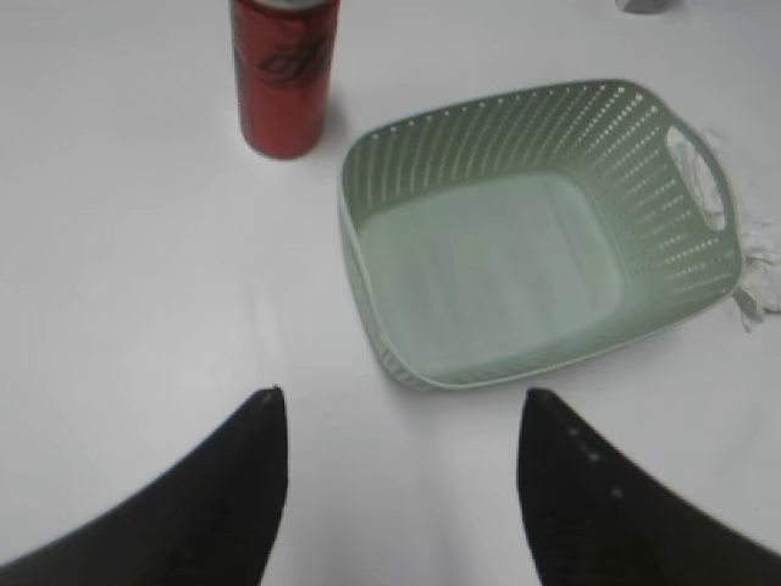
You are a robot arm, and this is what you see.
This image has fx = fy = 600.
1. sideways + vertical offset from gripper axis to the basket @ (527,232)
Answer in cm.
8.7cm right; 4.3cm down.
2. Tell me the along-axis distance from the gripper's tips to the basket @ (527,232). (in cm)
Around 28.6cm.
